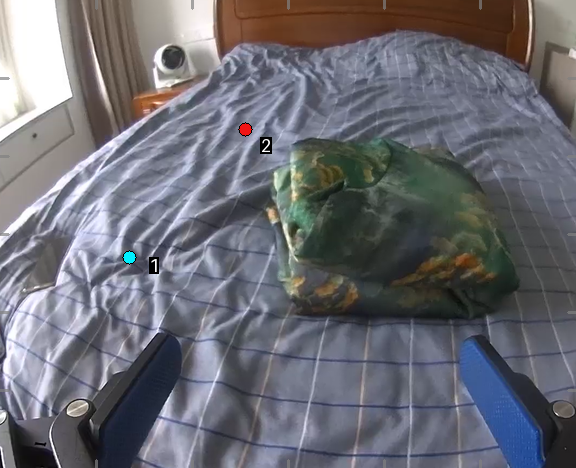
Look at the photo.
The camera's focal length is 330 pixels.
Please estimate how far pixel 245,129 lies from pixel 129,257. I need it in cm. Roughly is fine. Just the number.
47
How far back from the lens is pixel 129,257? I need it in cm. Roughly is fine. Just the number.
42
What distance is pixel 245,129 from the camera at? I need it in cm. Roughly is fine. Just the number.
78
